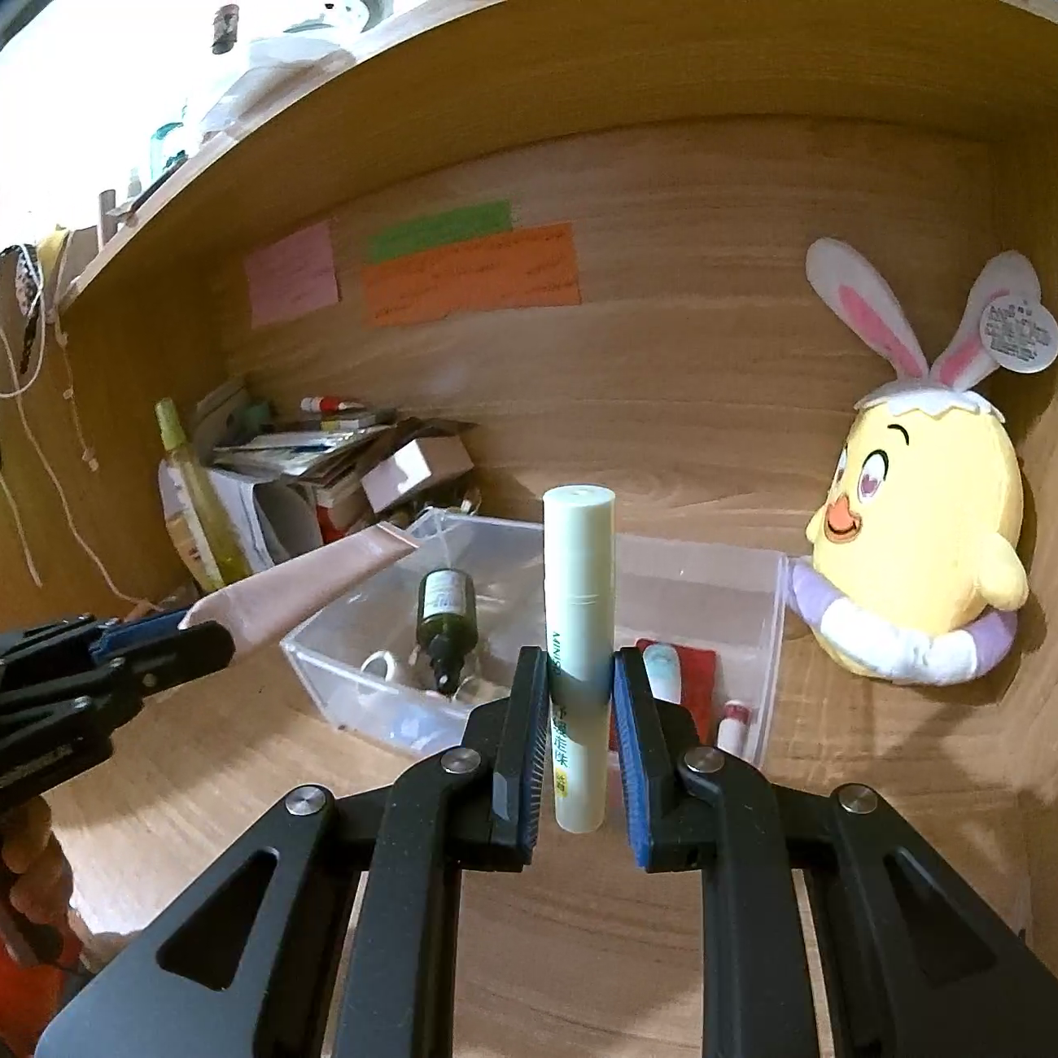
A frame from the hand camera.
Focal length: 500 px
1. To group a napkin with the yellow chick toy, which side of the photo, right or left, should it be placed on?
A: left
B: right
B
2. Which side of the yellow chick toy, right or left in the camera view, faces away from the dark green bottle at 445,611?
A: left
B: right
B
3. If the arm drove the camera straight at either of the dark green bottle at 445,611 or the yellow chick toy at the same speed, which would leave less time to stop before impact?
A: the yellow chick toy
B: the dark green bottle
A
